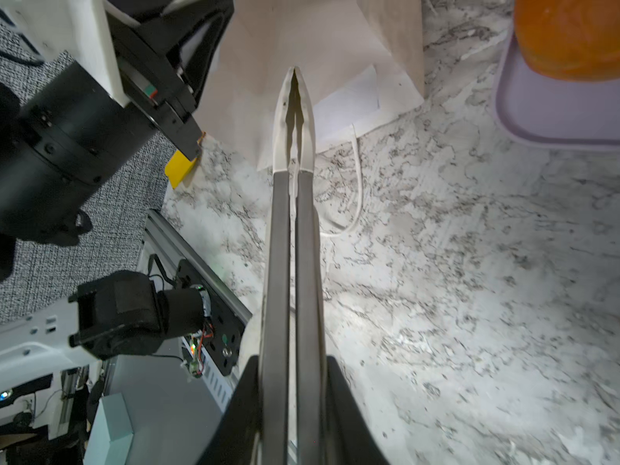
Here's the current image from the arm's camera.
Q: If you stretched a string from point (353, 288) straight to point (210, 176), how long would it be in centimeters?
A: 30.3 cm
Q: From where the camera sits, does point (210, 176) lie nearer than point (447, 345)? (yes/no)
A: No
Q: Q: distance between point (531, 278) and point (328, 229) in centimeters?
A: 15.7 cm
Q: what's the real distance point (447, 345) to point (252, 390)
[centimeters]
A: 17.0 cm
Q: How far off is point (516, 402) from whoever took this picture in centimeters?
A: 17.1 cm
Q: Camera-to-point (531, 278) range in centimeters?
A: 17.0 cm
